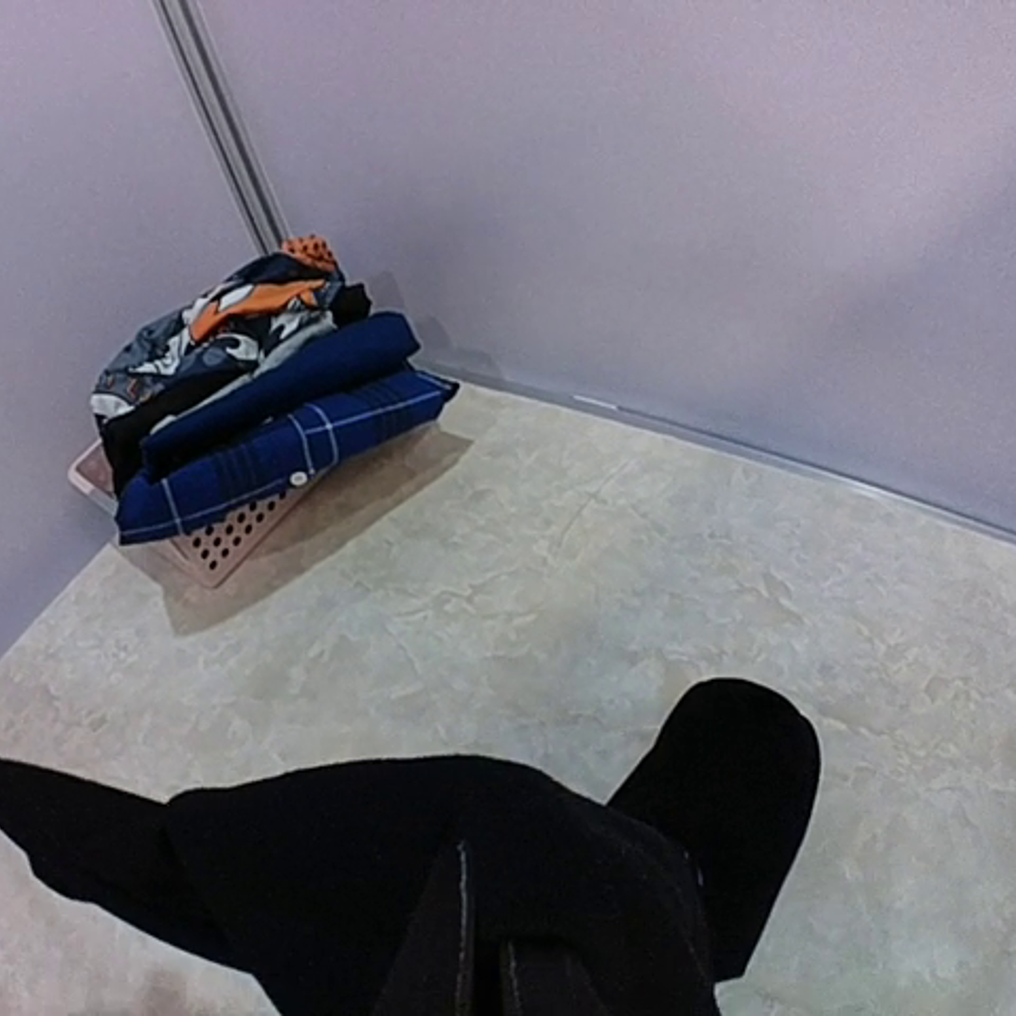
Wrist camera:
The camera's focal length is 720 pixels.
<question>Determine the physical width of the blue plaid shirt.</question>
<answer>4.9 centimeters</answer>
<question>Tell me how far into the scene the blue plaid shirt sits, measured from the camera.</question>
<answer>53.5 centimeters</answer>
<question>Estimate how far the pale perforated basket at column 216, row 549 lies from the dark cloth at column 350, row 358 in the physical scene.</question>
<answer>19.5 centimeters</answer>
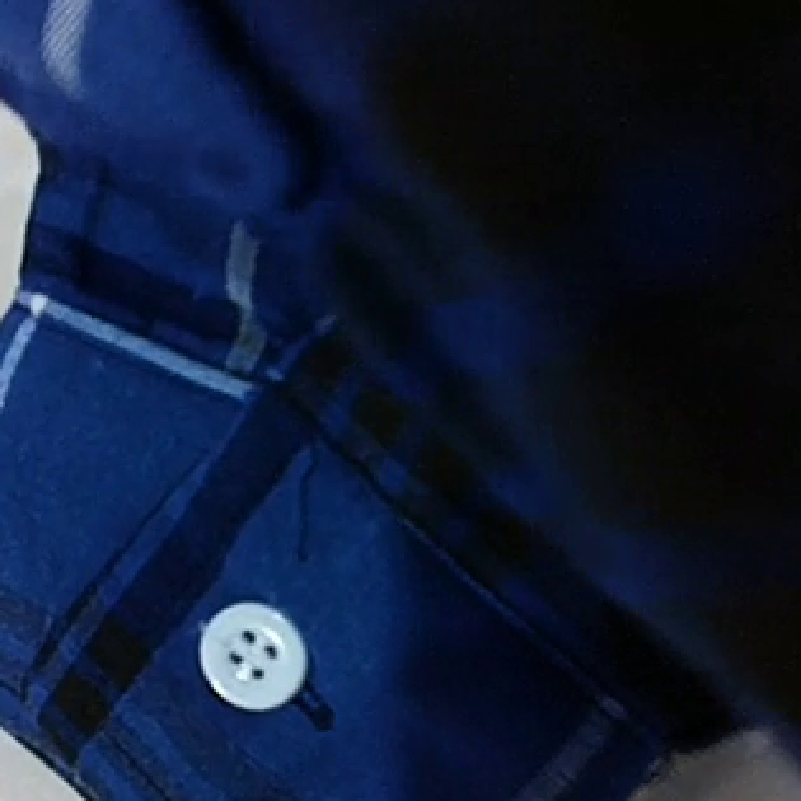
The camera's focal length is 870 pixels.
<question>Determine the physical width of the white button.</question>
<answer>1.3 centimeters</answer>
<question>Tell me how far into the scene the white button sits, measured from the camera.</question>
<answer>9.7 centimeters</answer>
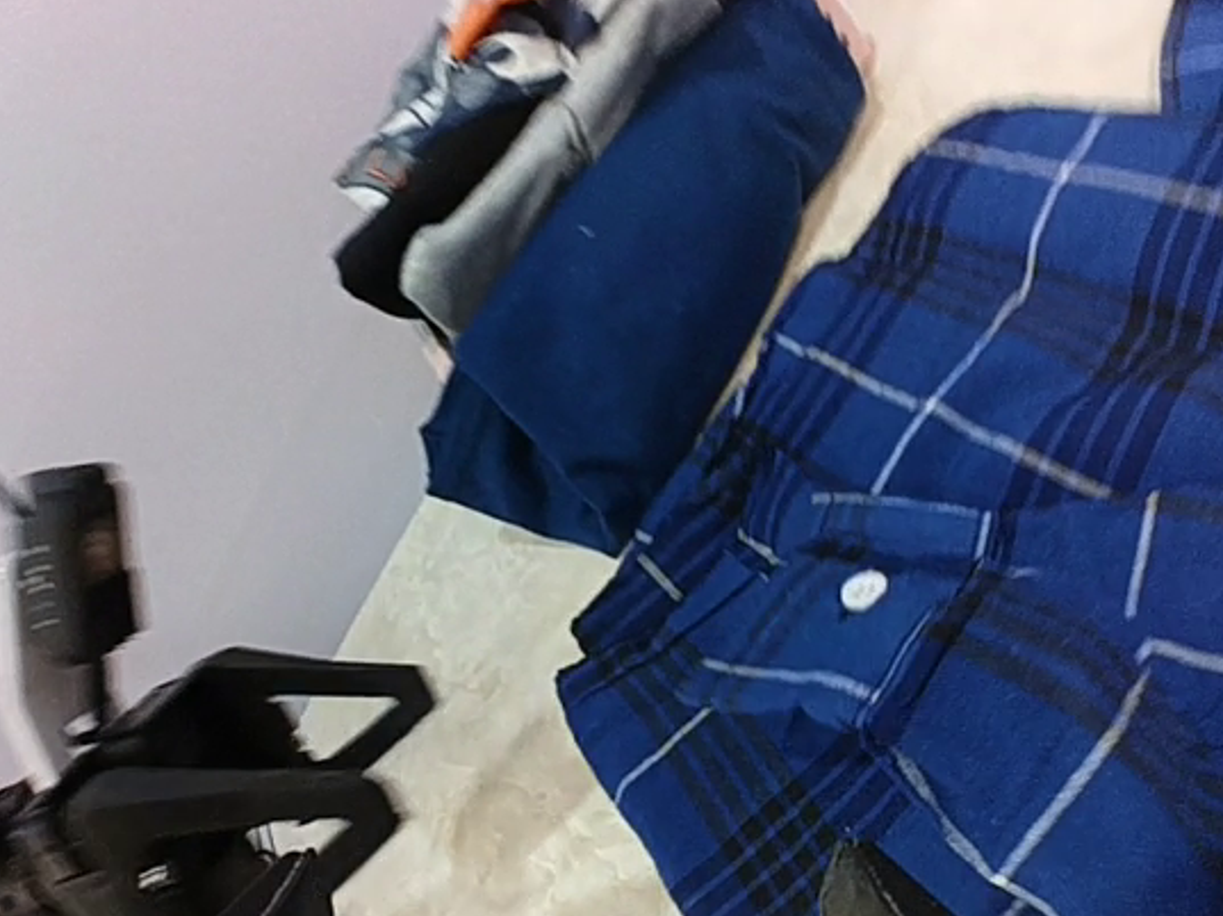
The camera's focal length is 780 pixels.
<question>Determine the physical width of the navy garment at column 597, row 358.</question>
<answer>10.3 centimeters</answer>
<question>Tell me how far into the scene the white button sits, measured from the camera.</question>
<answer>21.7 centimeters</answer>
